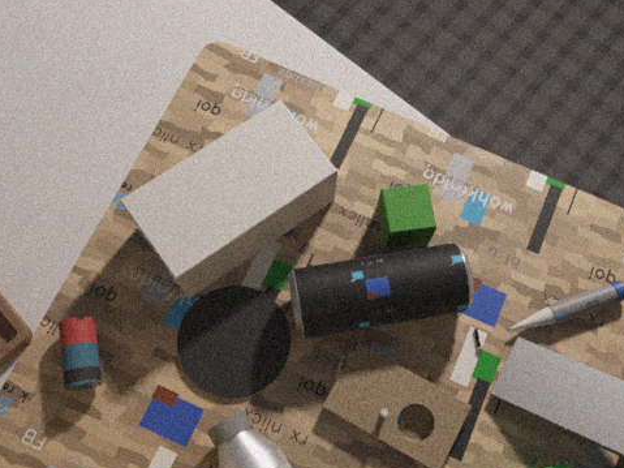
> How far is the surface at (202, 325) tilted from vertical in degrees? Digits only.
90
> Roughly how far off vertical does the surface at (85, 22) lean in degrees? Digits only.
90
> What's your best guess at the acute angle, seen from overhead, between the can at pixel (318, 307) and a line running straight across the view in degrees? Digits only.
10
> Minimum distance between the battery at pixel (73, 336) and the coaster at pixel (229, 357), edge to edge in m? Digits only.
0.056
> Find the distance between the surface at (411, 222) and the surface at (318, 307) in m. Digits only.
0.101
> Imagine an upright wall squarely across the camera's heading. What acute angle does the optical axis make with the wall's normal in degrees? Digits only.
71
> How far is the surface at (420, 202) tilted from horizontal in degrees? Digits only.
0
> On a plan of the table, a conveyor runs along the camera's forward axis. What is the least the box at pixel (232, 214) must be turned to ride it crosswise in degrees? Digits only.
36
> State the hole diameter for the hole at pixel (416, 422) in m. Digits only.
0.028
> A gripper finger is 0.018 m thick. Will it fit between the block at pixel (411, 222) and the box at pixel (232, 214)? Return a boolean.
True
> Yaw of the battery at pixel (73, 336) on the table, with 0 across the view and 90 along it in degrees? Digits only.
79
